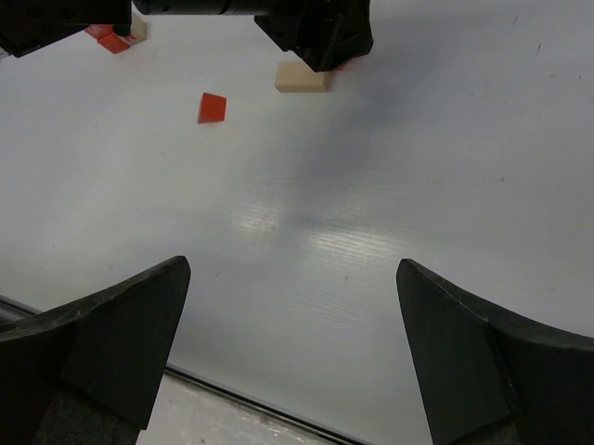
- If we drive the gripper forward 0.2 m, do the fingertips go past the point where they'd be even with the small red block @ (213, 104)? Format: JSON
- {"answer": false}
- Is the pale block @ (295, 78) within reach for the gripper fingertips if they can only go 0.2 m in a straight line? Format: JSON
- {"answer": false}
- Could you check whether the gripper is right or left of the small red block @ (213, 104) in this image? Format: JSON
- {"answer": "right"}
